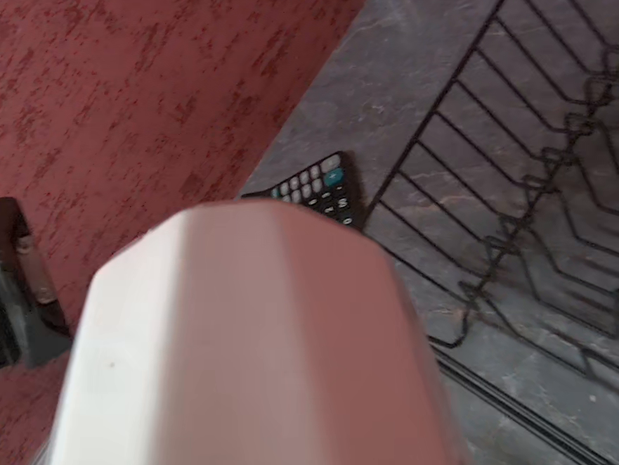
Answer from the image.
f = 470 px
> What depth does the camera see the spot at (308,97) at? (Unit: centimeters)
70.4 centimeters.
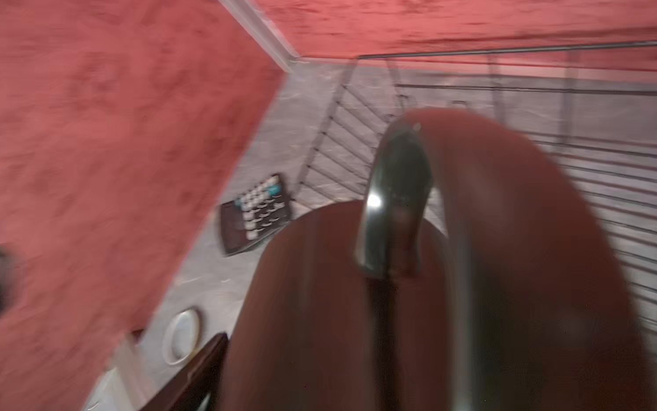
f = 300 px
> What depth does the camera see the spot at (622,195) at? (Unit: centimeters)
29.4 centimeters.
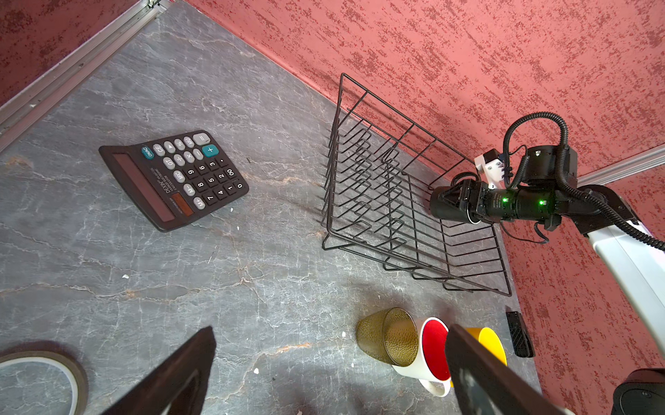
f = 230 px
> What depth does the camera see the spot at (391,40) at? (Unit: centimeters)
50.0 centimeters.
